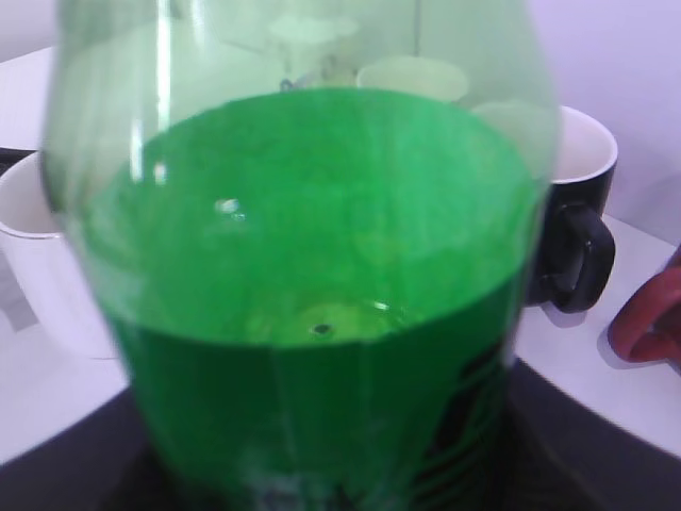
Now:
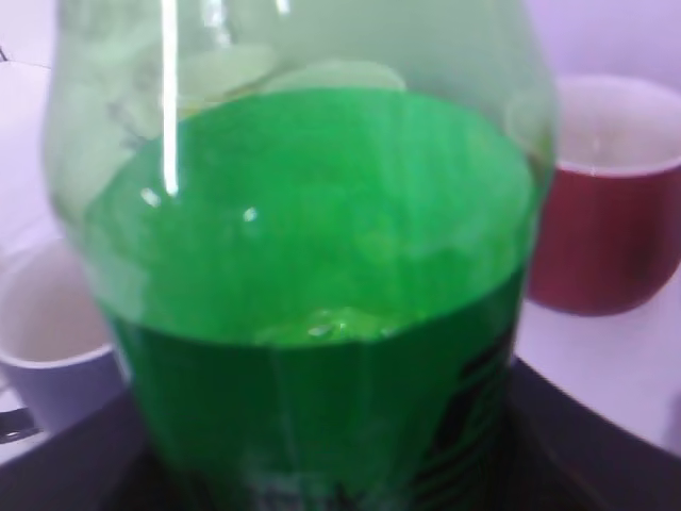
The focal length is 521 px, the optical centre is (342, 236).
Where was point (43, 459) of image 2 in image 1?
on the gripper
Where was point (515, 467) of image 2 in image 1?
on the gripper
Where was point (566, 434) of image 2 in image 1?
on the gripper
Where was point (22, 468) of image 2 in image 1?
on the gripper
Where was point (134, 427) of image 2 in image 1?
on the gripper
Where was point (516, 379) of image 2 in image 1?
on the gripper
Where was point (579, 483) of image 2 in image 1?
on the gripper
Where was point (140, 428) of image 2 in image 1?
on the gripper
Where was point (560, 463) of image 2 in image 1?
on the gripper
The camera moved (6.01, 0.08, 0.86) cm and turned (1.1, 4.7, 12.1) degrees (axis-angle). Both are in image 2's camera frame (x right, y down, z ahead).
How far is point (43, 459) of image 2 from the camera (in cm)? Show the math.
In image 1: it moves with the camera, so can't triangulate
Estimated depth ≈ 6.6 cm
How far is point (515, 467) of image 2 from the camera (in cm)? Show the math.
In image 1: it moves with the camera, so can't triangulate
Estimated depth ≈ 6.6 cm
